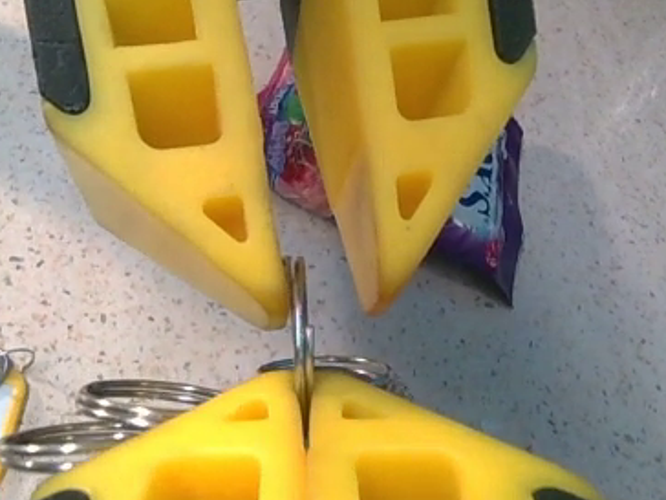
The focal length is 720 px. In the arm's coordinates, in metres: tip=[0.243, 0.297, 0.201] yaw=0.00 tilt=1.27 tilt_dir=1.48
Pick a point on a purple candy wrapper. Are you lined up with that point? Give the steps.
Purple candy wrapper: at (478, 204)
Spot straight below the gripper: below the picture
Error right in the picture ≈ 0.139 m
Error up in the picture ≈ 0.202 m
Picture right, in the arm's axes = (cos(yaw), sin(yaw)) = (cos(0.00), sin(0.00)) = (1.000, 0.000)
Picture up, in the arm's axes = (-sin(yaw), cos(yaw)) = (0.000, 1.000)
Move = error right × picture right + error up × picture up = 0.139 × (1.000, 0.000) + 0.202 × (0.000, 1.000) = (0.139, 0.202) m
New position = tip + move = (0.243, 0.297) + (0.139, 0.202) = (0.382, 0.499) m
Length of the move = √(0.139² + 0.202²) = 0.245 m
Lined up (within 0.02 m)? 0.245 ≥ 0.02, so no
